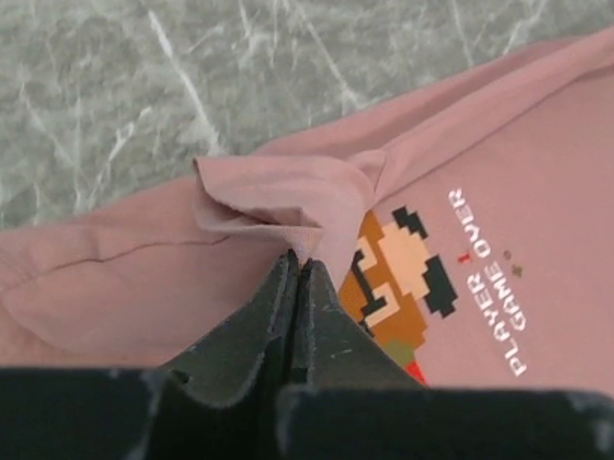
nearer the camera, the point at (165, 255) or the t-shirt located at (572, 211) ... the point at (165, 255)
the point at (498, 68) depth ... 488 mm
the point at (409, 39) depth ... 460 mm
